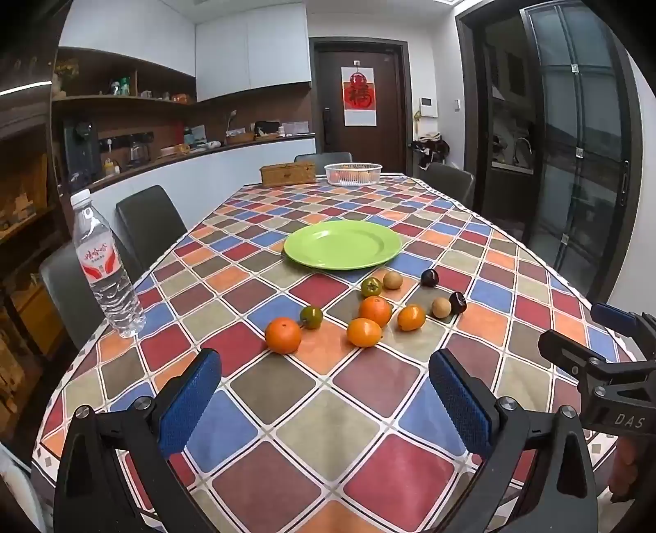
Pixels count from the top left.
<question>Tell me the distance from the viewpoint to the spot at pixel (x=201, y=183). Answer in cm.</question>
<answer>163.3 cm.</answer>
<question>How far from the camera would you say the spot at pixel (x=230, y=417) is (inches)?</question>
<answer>7.8 in or so.</answer>
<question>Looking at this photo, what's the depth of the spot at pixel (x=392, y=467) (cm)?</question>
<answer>Roughly 15.2 cm from the viewpoint.</answer>
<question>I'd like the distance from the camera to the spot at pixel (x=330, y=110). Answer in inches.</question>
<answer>It's about 83.6 in away.</answer>
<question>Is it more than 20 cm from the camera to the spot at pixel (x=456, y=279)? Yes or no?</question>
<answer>yes</answer>
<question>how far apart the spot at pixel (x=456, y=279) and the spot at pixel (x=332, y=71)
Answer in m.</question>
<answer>Looks like 2.579 m.</answer>
